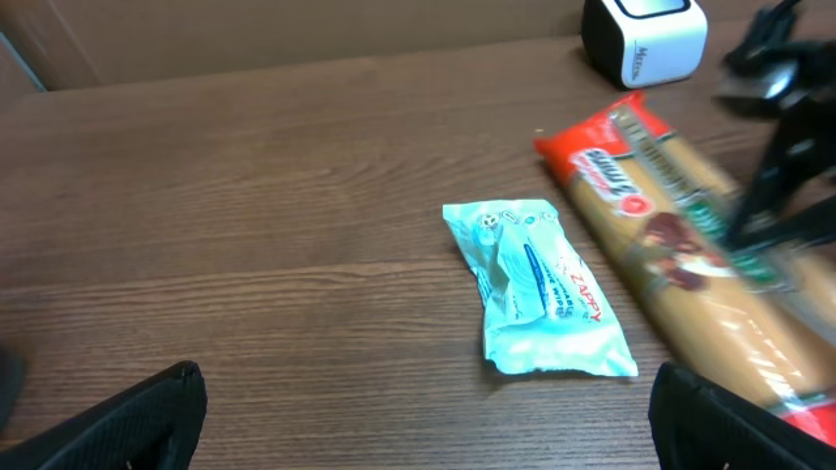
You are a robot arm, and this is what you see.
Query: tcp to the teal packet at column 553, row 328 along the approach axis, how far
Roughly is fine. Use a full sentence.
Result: Moving straight along its axis, the tool tip reaches the level of the teal packet at column 553, row 328 after 12 cm.
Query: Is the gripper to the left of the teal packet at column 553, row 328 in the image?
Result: yes
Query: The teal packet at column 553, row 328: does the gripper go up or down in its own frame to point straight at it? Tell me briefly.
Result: It's down.
